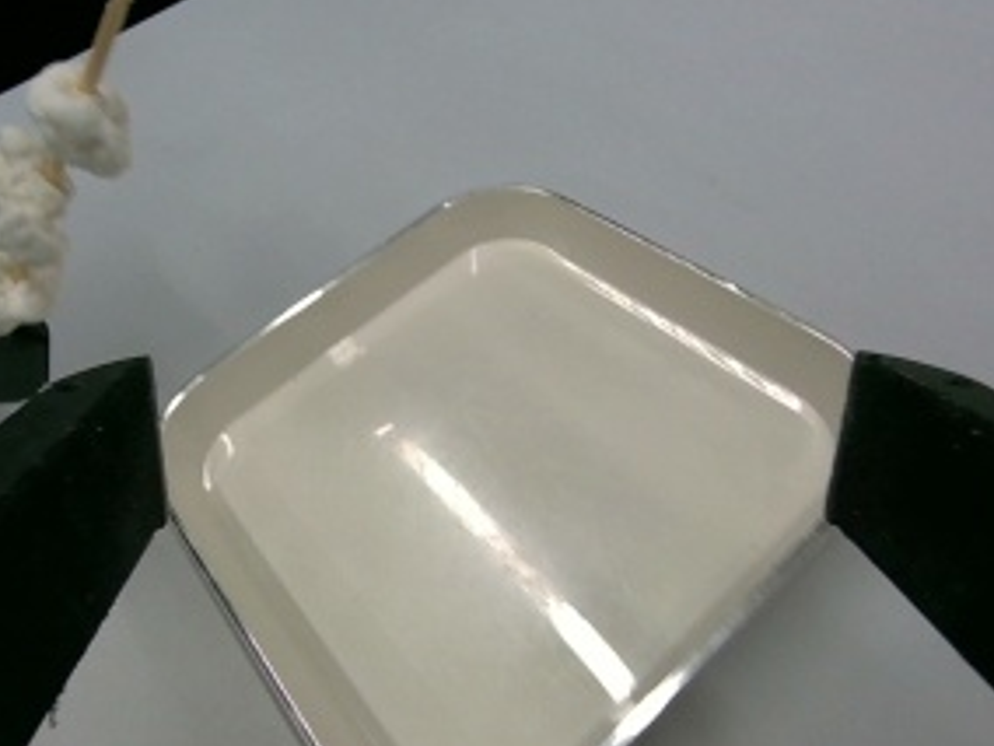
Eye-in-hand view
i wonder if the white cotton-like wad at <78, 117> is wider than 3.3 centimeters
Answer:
no
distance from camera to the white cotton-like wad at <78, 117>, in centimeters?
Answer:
~15.0 centimeters
